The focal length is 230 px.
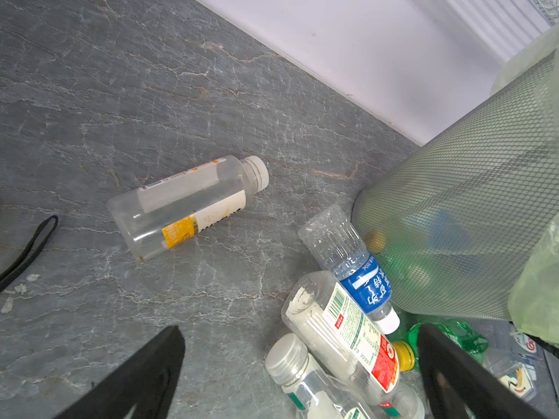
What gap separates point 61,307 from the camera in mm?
205

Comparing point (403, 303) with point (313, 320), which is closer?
point (313, 320)

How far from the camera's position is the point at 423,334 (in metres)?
0.087

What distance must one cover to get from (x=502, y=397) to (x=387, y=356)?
0.221 metres

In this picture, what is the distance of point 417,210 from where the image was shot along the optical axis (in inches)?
10.24

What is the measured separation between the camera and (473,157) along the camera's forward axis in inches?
8.24

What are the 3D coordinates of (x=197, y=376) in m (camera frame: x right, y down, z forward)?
(-0.076, 0.145, 0.227)

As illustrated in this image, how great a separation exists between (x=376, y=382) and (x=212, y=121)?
0.341 meters

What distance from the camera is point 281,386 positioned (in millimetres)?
229

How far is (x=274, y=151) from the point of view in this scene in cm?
34.7

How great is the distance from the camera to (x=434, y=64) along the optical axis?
1.377 feet

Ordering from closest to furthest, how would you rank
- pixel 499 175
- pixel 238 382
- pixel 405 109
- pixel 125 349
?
1. pixel 499 175
2. pixel 125 349
3. pixel 238 382
4. pixel 405 109

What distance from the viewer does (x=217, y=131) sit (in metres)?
0.319

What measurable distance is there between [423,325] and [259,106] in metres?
0.344

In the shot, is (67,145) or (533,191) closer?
(533,191)

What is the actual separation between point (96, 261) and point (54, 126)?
133mm

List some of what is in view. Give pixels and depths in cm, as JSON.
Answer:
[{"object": "blue-labelled bottle", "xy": [362, 282], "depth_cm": 26.8}]

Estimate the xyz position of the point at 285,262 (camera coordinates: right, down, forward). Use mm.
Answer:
(8, 62, 299)
